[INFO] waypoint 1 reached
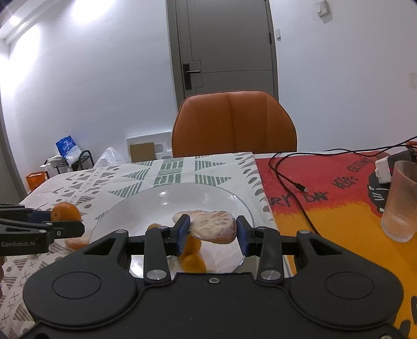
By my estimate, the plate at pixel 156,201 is 0.291 meters from the camera.
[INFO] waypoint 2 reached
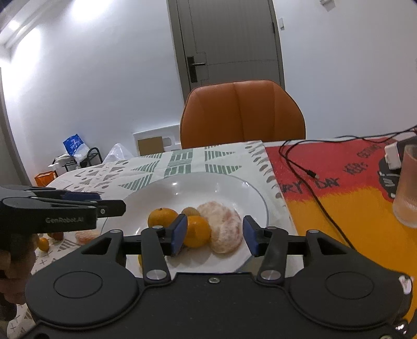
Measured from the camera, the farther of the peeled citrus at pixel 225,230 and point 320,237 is the peeled citrus at pixel 225,230.
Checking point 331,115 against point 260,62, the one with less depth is point 331,115.
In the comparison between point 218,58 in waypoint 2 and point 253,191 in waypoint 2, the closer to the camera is point 253,191 in waypoint 2.
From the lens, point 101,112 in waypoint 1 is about 1.577 meters away.
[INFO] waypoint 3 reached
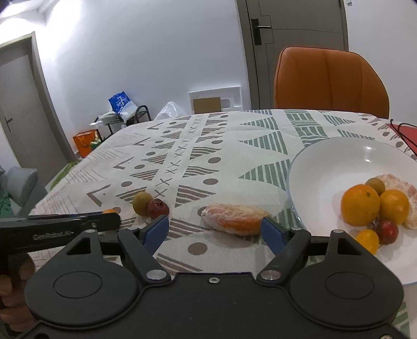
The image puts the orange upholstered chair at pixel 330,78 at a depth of 0.558 meters.
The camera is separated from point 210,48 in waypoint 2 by 1.376 meters.
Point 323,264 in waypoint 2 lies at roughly 0.056 meters from the camera.
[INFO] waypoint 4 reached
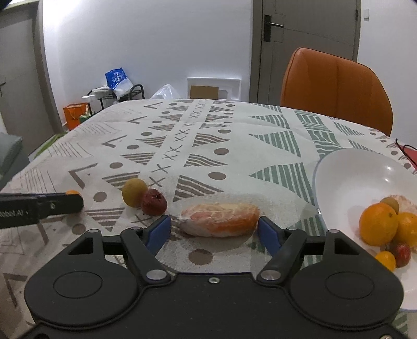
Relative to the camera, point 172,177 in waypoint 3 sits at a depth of 0.259 meters.
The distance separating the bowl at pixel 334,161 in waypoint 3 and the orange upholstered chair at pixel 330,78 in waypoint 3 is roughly 0.555 meters.
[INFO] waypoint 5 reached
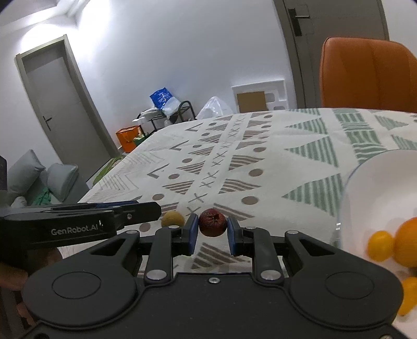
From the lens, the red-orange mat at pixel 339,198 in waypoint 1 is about 0.295 meters away.
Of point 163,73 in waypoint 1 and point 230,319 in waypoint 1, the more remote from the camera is point 163,73 in waypoint 1.
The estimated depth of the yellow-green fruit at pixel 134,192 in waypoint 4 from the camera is 0.172 meters.
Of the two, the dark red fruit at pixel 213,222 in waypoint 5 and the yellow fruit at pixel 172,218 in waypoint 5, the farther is the yellow fruit.
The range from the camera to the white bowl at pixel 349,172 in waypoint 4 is 0.183 meters.
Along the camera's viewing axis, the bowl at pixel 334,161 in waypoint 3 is 0.205 meters out.
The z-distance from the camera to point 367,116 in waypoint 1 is 0.570 meters.
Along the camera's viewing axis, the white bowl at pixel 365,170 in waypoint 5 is 0.143 meters out.
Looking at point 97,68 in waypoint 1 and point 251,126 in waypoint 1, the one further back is point 97,68 in waypoint 1.
